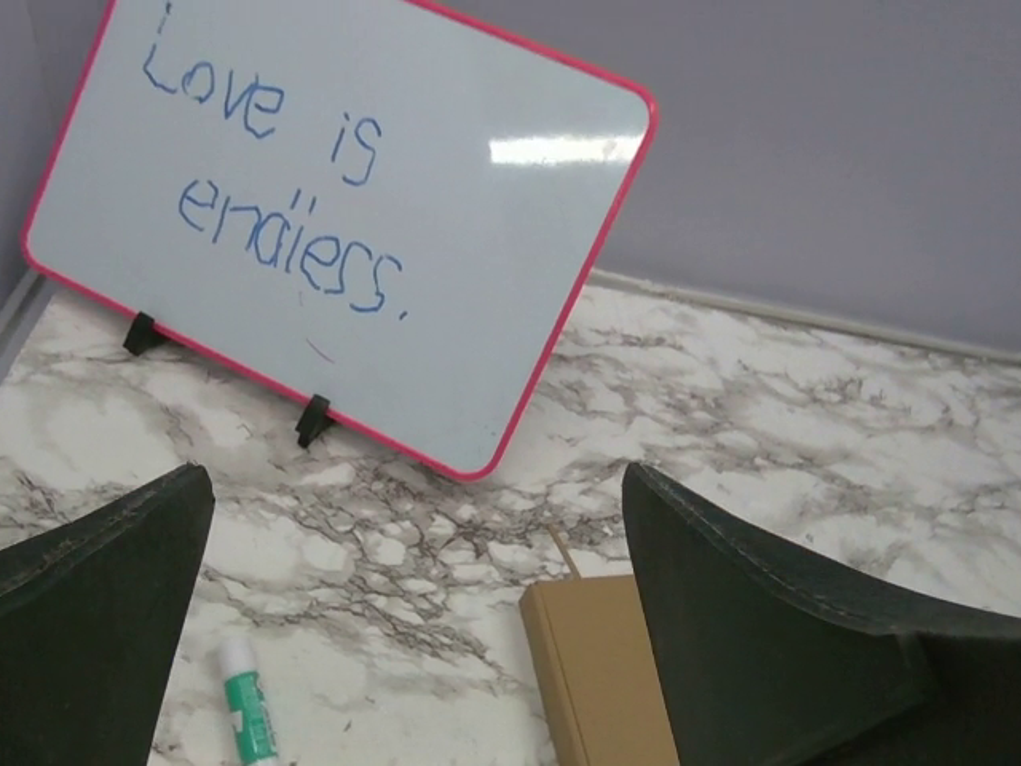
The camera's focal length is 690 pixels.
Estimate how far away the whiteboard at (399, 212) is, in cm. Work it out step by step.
Physical size ≈ 41.3 cm
Opposite edges: (87, 65), (575, 295)
Size in the image = √((575 - 87)² + (295 - 65)²) = 539 px
Distance = focal length × physical size / size in the image = 690 × 41.3 / 539 = 52.9 cm
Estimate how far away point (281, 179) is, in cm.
51.0
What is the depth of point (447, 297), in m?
0.494
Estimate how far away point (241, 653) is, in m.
0.395
